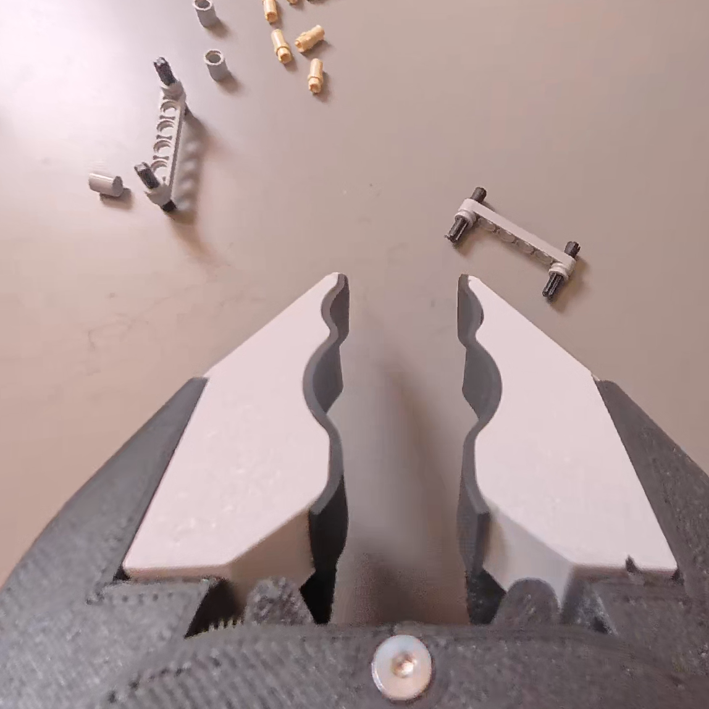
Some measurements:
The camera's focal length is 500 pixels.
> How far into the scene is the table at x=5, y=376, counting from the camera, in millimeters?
168 millimeters
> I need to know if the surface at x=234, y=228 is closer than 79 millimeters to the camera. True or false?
false
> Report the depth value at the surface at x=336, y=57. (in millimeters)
196 millimeters
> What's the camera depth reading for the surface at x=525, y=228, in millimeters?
181 millimeters
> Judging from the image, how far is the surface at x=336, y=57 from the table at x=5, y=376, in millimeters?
164 millimeters
